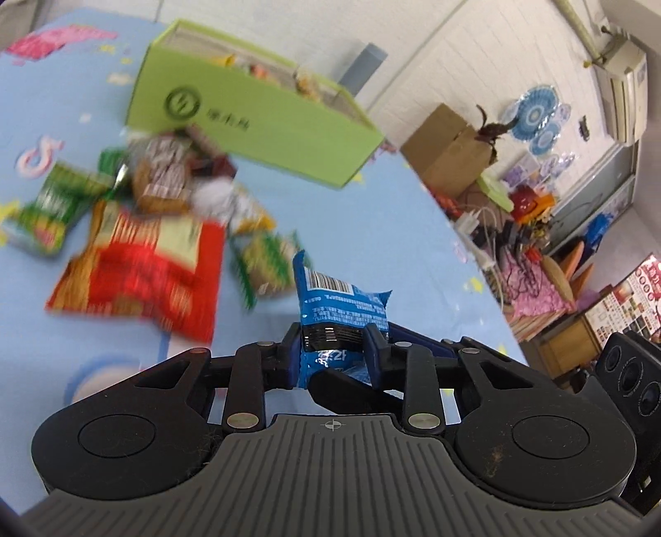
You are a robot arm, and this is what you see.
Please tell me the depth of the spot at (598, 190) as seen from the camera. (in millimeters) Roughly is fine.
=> The camera's distance to the spot at (598, 190) comes out to 1901 millimetres.
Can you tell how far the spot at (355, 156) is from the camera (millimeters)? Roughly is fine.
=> The depth of the spot at (355, 156) is 363 millimetres.
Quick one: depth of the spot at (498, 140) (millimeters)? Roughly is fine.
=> The camera's distance to the spot at (498, 140) comes out to 1151 millimetres.
